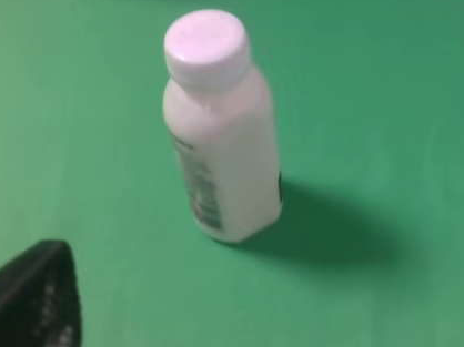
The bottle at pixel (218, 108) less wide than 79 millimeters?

Yes

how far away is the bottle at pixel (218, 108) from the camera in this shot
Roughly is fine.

313 millimeters

